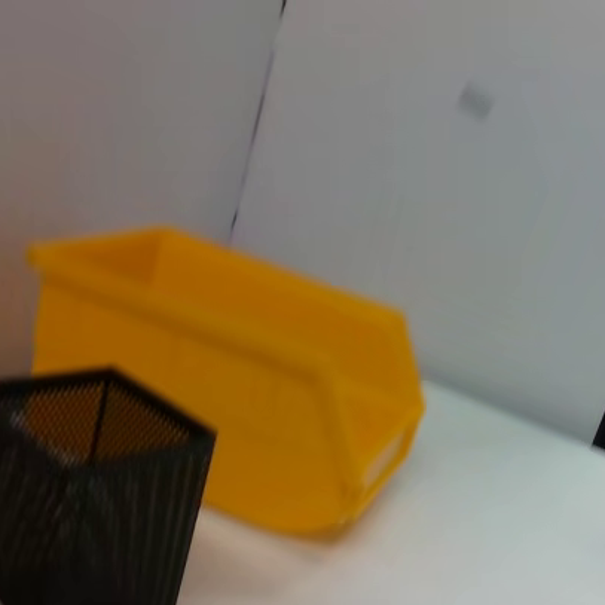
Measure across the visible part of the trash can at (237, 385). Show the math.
Real span ≈ 23.8 cm
Edge pixels: (38, 314), (409, 447)
Apparent span = sqrt((409 - 38)^2 + (447 - 314)^2) = 394 px
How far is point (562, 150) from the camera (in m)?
0.799
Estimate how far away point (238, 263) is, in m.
0.611
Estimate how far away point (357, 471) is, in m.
0.487
